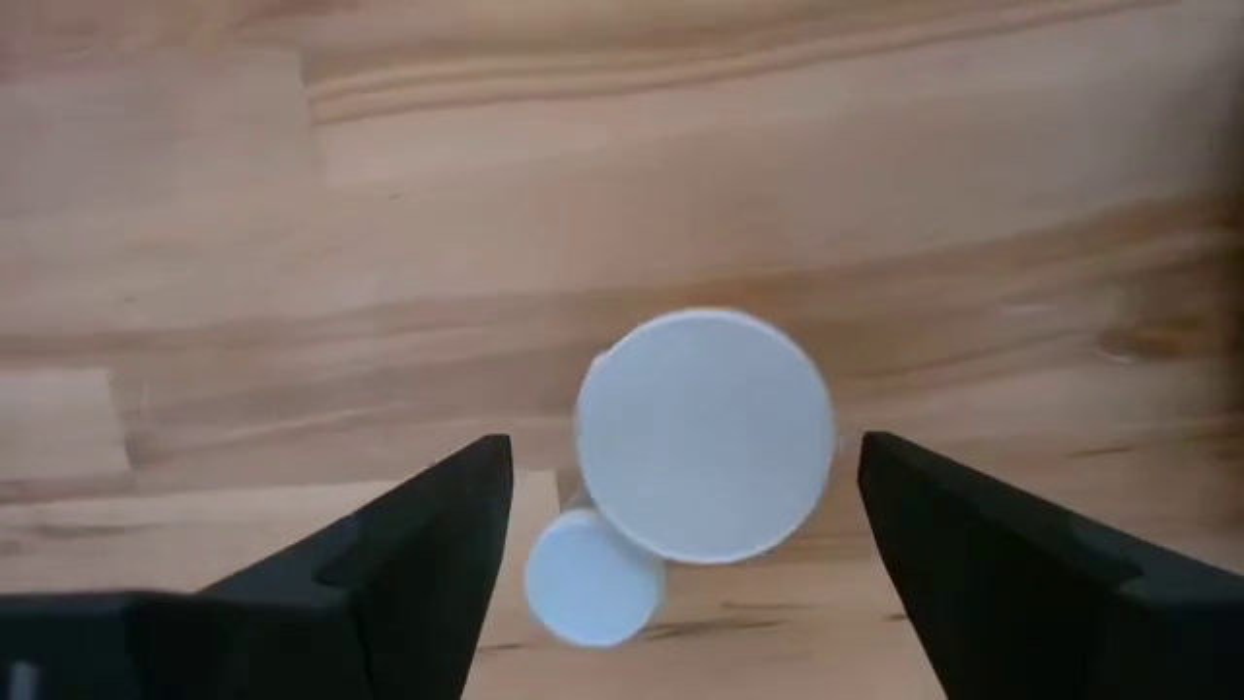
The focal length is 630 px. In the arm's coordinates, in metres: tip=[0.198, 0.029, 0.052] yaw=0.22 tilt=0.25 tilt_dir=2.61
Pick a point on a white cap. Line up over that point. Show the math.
White cap: pixel (704, 463)
Where the gripper would land: (696, 456)
Gap right in the image ≈ 0.001 m
Gap up in the image ≈ 0.000 m
Image right, in the arm's axes = (cos(yaw), sin(yaw)) = (cos(0.22), sin(0.22)) = (0.976, 0.218)
Image up, in the arm's axes = (-sin(yaw), cos(yaw)) = (-0.218, 0.976)
Move = gap right · image right + gap up · image up = 0.001 · (0.976, 0.218) + 0.000 · (-0.218, 0.976) = (0.001, 0.000) m
Target = tip + move = (0.198, 0.029) + (0.001, 0.000) = (0.199, 0.029) m
Distance to move = √(0.001² + 0.000²) = 0.001 m
Lined up already (within 0.02 m)? 0.001 < 0.02, so yes
